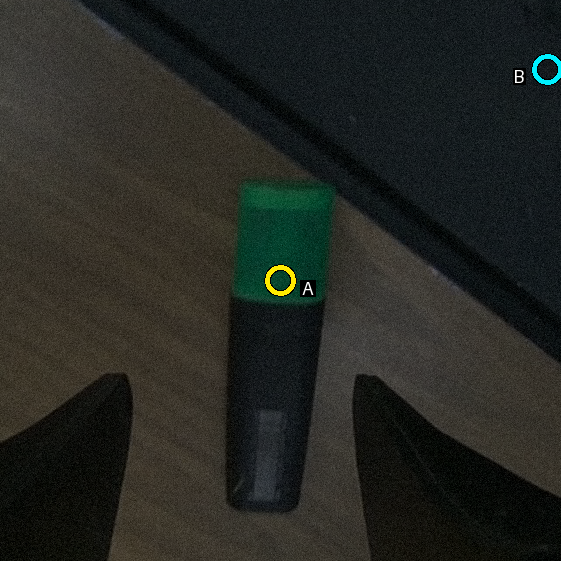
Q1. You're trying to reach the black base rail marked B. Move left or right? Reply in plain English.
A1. In the photo, the black base rail marked B is found to the right of the gripper.

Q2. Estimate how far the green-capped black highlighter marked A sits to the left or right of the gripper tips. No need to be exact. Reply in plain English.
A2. The off-center distance of the green-capped black highlighter marked A from the gripper centerline is 9 mm to the right.

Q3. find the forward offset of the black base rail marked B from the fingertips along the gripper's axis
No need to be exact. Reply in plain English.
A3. Only counting the approach direction, the black base rail marked B is forward of the fingertip plane by 90 mm.

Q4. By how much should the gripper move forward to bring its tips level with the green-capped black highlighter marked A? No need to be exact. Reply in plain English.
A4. The axial distance from the jaws to the green-capped black highlighter marked A is 44 mm.

